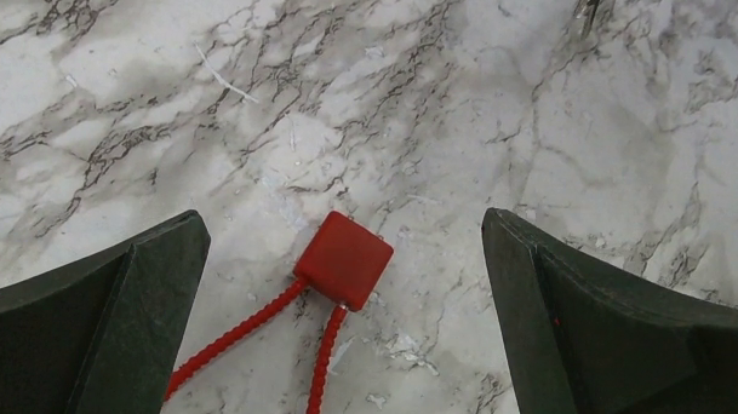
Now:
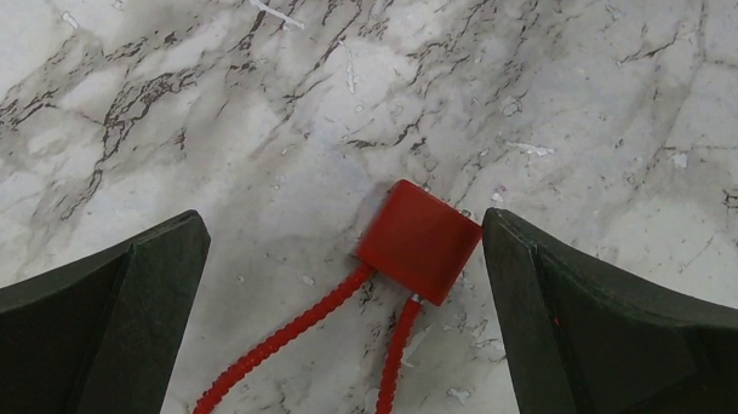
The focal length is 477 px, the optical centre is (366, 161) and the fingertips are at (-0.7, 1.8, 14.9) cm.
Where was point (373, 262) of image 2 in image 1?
[311, 273]
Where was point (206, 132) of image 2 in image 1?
[175, 172]
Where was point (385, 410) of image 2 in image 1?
out of view
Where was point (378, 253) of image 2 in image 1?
[314, 267]
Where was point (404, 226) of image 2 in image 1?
[335, 246]
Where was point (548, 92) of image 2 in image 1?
[436, 160]
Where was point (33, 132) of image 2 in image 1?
[23, 163]
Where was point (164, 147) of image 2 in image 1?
[137, 182]
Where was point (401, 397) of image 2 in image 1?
[327, 403]
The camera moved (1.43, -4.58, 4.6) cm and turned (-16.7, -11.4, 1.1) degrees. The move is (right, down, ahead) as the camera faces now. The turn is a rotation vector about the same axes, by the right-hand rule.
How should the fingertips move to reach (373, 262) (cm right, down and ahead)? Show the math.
In image 1: (311, 273)
Lens distortion: small
With the camera's turn undone = (311, 273) rotated by (16.7, 11.4, -1.1) degrees = (408, 131)
Shift in y = 131 - 262 = -131 px
Pixels from centre = 131 - 161 = -30 px
Depth = (focal length × move down - pixels from centre × move ahead) / shift = (477 × (-4.58) - (-30) × 4.6) / (-131) = (-2184.66 - (-138)) / (-131) = -2046.66 / (-131) = 15.6 cm
Right of the camera = (x - centre x) × depth / focal length = (373 - 366) × 15.6 / 477 = 0.2 cm
Down from the camera = (y - centre y) × depth / focal length = (262 - 161) × 15.6 / 477 = 3.3 cm
Offset = (right, down, depth) - fingertips = (0.2, 3.3, 15.6) - (-0.7, 1.8, 14.9) = (0.9, 1.5, 0.7) cm
Would the fingertips close on that exact spot? maybe
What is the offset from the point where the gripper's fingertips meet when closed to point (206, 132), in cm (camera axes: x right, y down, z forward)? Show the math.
In image 1: (175, 172)
Lens distortion: small
With the camera's turn undone = (175, 172) rotated by (16.7, 11.4, -1.1) degrees = (273, 36)
Shift in y = 36 - 132 = -96 px
Pixels from centre = 36 - 161 = -125 px
Depth = (focal length × move down - pixels from centre × move ahead) / shift = (477 × (-4.58) - (-125) × 4.6) / (-96) = (-2184.66 - (-575)) / (-96) = -1609.66 / (-96) = 16.8 cm
Right of the camera = (x - centre x) × depth / focal length = (206 - 366) × 16.8 / 477 = -5.6 cm
Down from the camera = (y - centre y) × depth / focal length = (132 - 161) × 16.8 / 477 = -1.0 cm
Offset = (right, down, depth) - fingertips = (-5.6, -1.0, 16.8) - (-0.7, 1.8, 14.9) = (-4.9, -2.8, 1.9) cm
Would the fingertips close on that exact spot? no
